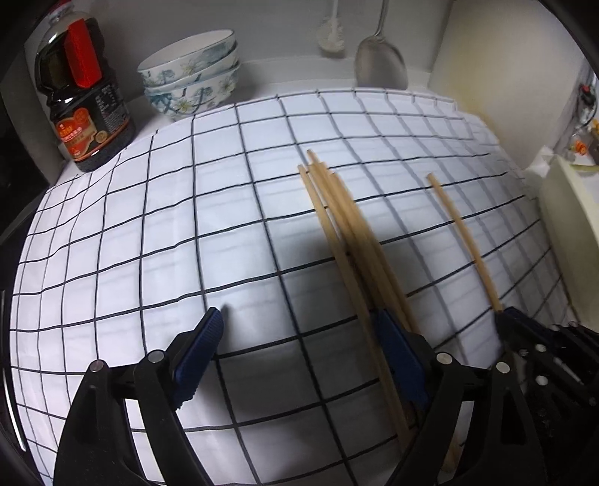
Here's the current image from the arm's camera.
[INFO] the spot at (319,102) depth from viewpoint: 21.5 cm
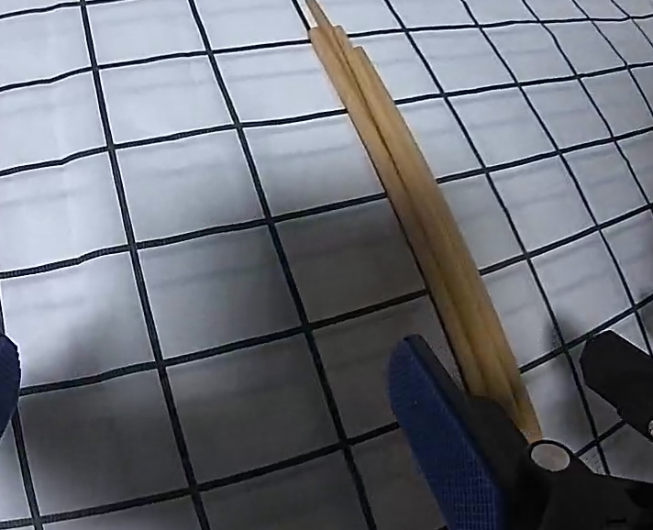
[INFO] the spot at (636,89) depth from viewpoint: 28.1 cm
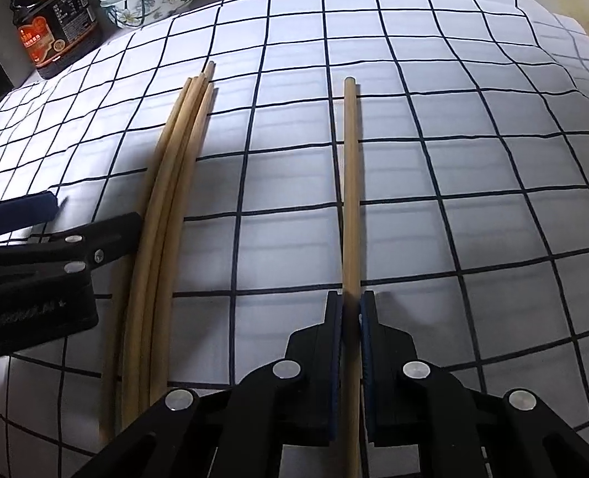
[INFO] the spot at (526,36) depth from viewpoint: 20.5 cm
